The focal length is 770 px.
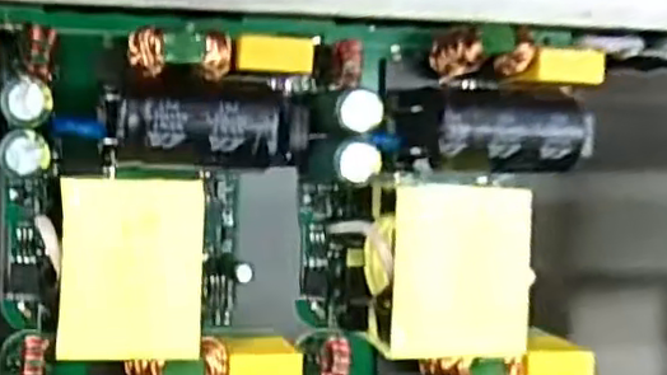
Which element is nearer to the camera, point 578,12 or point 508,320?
point 508,320

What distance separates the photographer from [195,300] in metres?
0.118

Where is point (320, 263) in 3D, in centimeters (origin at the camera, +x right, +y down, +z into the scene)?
(-0.3, 1.4, 14.7)

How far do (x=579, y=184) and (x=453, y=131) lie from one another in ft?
0.516

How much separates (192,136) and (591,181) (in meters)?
0.191

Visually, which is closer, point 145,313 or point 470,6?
point 145,313

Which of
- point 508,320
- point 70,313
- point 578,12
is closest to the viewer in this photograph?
point 70,313

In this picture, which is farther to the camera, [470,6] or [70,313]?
[470,6]

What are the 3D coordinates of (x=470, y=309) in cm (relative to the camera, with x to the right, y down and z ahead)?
(2.0, 1.9, 13.2)

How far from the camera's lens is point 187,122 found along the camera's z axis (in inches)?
4.71

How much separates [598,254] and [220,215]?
6.98 inches

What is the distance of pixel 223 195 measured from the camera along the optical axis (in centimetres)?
14.0

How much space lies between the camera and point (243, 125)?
0.405 ft

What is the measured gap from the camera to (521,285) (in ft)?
0.447

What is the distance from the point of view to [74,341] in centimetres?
11.3

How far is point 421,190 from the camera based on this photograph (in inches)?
5.06

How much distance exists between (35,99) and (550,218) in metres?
0.210

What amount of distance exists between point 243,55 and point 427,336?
54 millimetres

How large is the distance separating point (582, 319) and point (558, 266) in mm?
18

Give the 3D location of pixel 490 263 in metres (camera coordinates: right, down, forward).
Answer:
(0.023, 0.012, 0.132)

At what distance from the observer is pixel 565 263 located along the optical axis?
285 mm

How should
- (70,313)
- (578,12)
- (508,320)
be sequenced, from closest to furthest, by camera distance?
(70,313) < (508,320) < (578,12)

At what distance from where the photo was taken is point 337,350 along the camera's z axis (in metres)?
0.144
